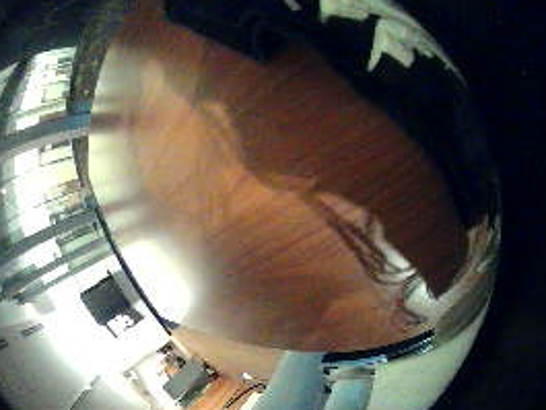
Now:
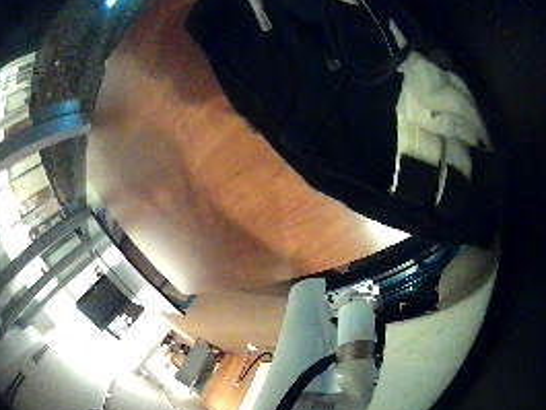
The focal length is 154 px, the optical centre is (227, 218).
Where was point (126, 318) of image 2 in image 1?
[127, 320]
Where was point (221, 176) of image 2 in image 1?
[169, 186]
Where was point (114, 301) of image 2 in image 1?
[116, 303]
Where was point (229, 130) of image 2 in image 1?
[174, 117]
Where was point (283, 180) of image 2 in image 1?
[249, 198]
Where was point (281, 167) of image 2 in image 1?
[245, 173]
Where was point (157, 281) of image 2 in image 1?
hidden
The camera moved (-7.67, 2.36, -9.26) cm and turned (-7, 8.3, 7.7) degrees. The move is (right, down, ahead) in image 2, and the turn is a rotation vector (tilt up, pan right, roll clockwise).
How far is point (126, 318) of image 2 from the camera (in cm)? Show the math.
Match in image 1: (127, 320)
Lens distortion: too large to triangulate
Depth ≈ 434.1 cm
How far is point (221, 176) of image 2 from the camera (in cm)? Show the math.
Match in image 1: (169, 186)
Lens distortion: small
Corrected for the turn = (169, 186) rotated by (7, -8.3, -7.7) degrees = (134, 173)
Parallax in x = 134 - 221 = -87 px
Pixels from centre = 134 - 227 = -93 px
Depth = (focal length * move right - pixels from centre * move ahead) / parallax = (154 * (-7.67) - (-93) * (-9.26)) / (-87) = (-1181.18 - 861.18) / (-87) = -2042.36 / (-87) = 23.5 cm
